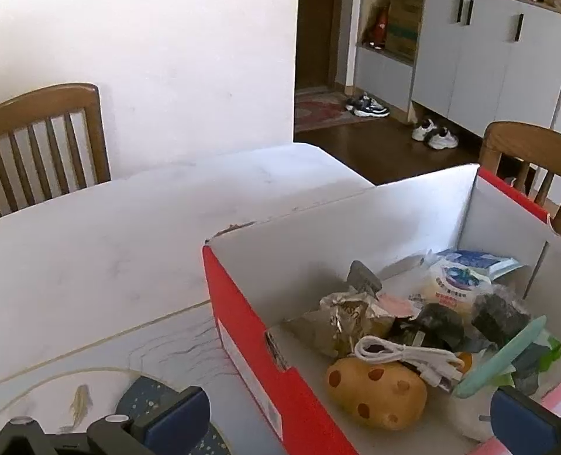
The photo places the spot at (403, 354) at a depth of 27.7 cm.
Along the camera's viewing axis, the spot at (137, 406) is 31.7 cm out.
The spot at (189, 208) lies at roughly 54.2 cm from the camera.
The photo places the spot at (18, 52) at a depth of 92.9 cm.
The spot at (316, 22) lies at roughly 290.9 cm from the camera.
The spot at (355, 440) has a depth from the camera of 28.1 cm.
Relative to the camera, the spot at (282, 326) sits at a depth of 37.5 cm.
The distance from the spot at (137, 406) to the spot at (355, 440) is 17.4 cm.
